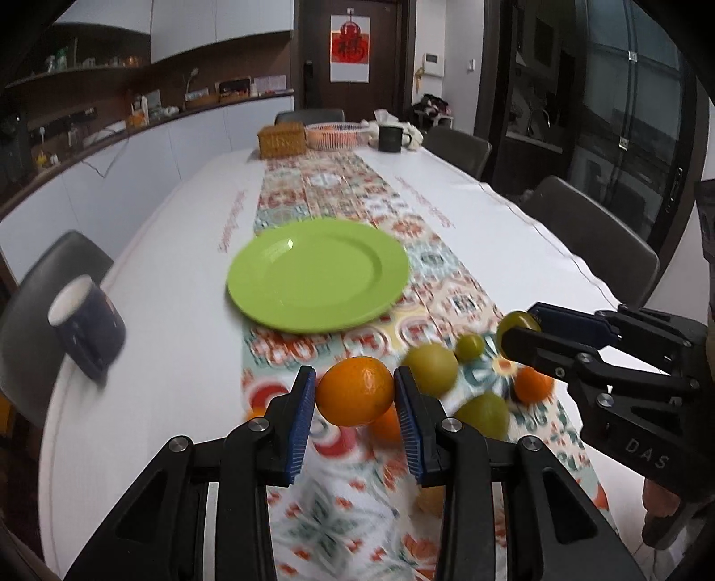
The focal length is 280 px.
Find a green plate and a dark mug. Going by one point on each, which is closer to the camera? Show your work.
Green plate: at (311, 275), depth ≈ 33.0 cm
Dark mug: at (391, 134), depth ≈ 80.7 cm
Compare the depths: 33.0 < 80.7
Closer to the camera: green plate
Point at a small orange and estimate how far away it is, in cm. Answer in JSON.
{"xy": [356, 390], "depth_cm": 11.1}
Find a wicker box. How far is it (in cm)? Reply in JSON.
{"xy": [281, 140], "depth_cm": 76.3}
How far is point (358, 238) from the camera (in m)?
0.375
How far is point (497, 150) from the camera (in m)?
1.590
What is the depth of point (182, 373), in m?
0.227
